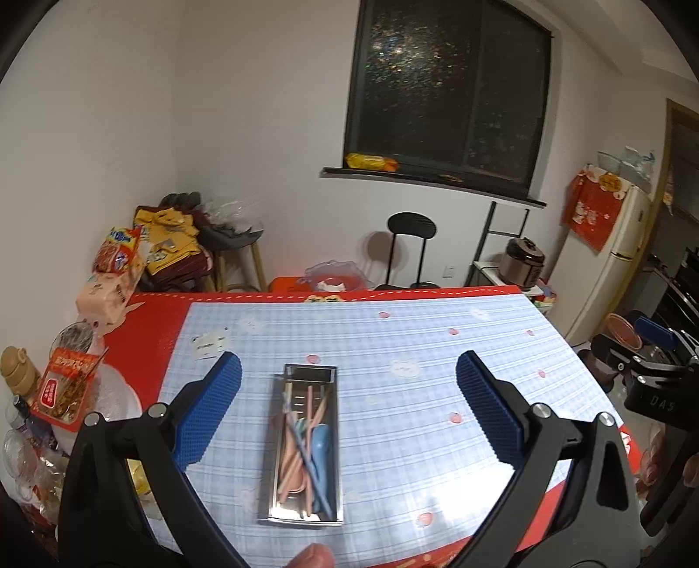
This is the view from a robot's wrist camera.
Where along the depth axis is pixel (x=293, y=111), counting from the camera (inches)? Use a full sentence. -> The z-distance from the camera to pixel (x=293, y=111) is 40.8 in.
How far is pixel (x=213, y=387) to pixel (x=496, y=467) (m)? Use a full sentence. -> From pixel (x=213, y=387) to pixel (x=496, y=467) it is 0.494 m.
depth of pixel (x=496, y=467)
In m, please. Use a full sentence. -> Pixel (x=496, y=467) lies at roughly 0.336 m from the camera.
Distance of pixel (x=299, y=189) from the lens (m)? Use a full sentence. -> In camera coordinates, pixel (x=299, y=189) has a depth of 1.249 m.
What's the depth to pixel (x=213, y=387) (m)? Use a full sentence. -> The estimated depth of pixel (x=213, y=387) from the camera is 0.085 m.
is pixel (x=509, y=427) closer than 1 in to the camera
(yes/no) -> No
